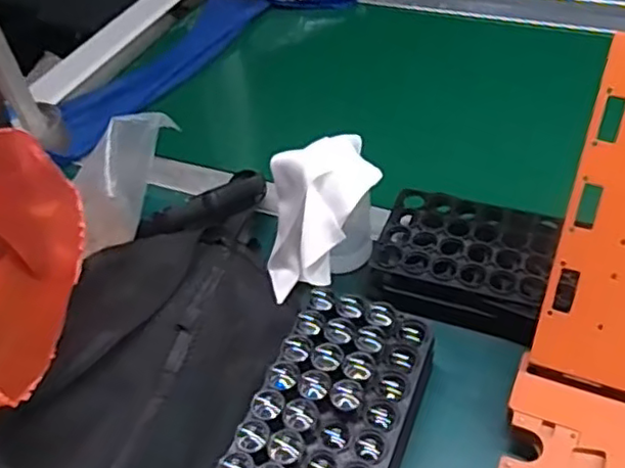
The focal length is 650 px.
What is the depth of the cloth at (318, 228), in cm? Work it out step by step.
Opposite edges: (326, 136), (323, 286)
True size ≈ 12.8 cm
Apparent size = √((326 - 323)² + (286 - 136)²) = 150 px
Depth = focal length × true size / apparent size = 650 × 12.8 / 150 = 55.5 cm
